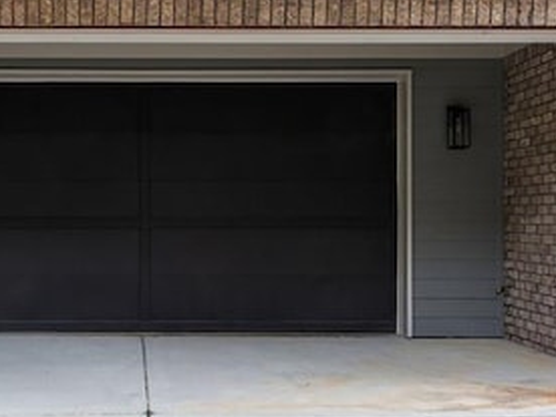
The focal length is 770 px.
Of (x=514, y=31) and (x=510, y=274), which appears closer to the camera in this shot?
(x=514, y=31)

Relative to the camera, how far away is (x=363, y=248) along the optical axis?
763 cm

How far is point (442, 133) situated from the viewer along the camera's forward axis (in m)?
7.63

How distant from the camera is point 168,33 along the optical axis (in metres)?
4.76

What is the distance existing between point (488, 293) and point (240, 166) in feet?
8.60

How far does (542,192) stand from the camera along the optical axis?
697 cm

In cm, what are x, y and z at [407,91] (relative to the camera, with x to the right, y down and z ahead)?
(121, -112, 766)

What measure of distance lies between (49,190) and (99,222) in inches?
22.6

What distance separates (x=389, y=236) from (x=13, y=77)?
3.93 metres

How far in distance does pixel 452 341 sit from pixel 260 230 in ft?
6.63

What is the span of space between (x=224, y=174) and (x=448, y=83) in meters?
2.28

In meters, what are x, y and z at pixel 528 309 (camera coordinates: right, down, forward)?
(2.17, 0.89, 7.21)

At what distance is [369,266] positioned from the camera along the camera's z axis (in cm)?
764

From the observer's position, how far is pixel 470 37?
5.15 m

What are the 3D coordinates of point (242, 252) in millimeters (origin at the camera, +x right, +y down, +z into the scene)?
(-349, 427, 7420)

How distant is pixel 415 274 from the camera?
7.57 meters

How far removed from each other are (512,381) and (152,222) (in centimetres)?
341

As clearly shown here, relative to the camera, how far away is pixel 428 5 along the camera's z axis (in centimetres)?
490

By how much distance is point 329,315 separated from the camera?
7.57 m

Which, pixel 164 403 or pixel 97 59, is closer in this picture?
pixel 164 403

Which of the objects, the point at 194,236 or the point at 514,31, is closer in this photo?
the point at 514,31
